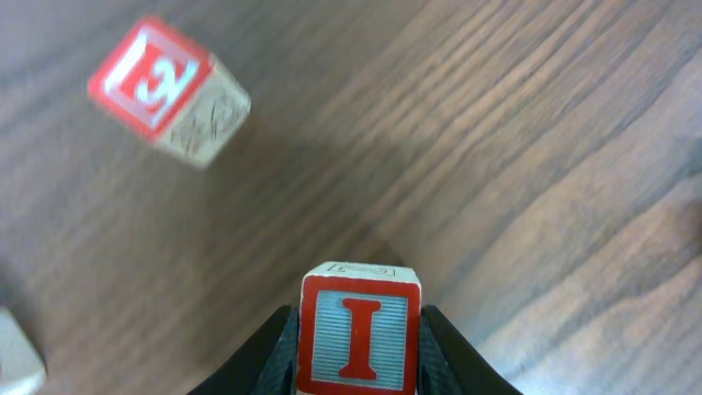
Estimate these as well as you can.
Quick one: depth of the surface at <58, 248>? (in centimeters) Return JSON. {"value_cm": 12.8}
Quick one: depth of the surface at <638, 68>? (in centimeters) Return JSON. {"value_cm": 12.3}
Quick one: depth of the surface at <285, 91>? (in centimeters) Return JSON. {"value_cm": 13.1}
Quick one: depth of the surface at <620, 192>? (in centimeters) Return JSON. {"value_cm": 11.7}
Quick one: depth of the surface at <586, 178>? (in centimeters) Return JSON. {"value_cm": 11.9}
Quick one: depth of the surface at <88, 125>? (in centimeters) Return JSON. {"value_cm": 13.5}
